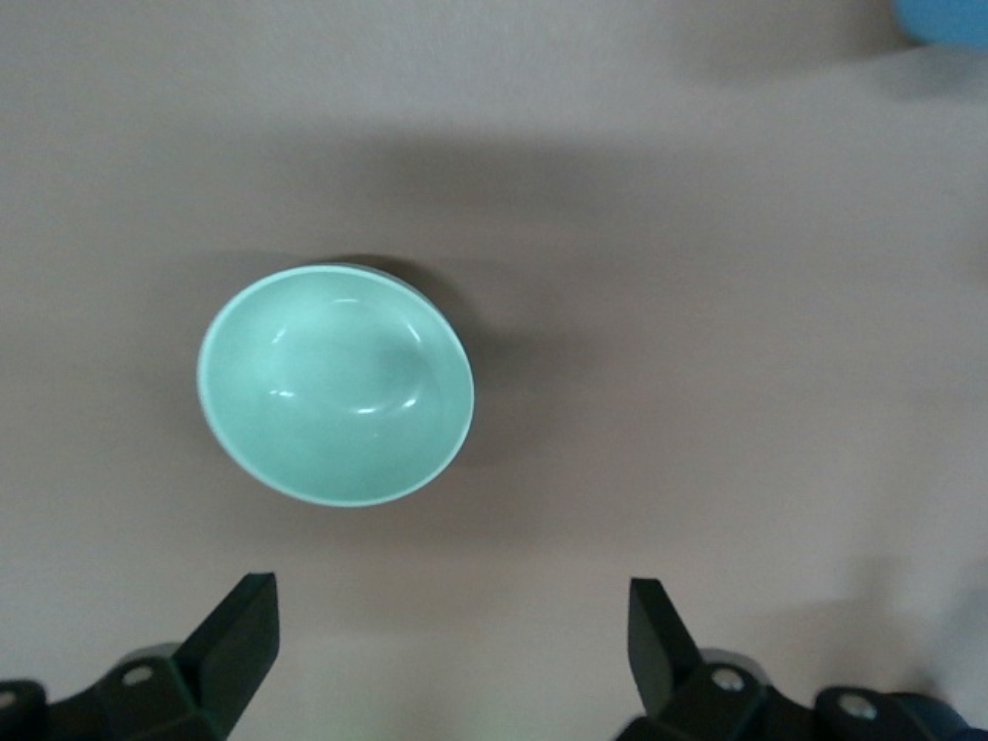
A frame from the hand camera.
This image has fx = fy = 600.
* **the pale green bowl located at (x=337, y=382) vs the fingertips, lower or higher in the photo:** higher
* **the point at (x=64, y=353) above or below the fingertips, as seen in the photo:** above
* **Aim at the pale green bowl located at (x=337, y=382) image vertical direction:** up
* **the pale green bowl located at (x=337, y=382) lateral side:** left
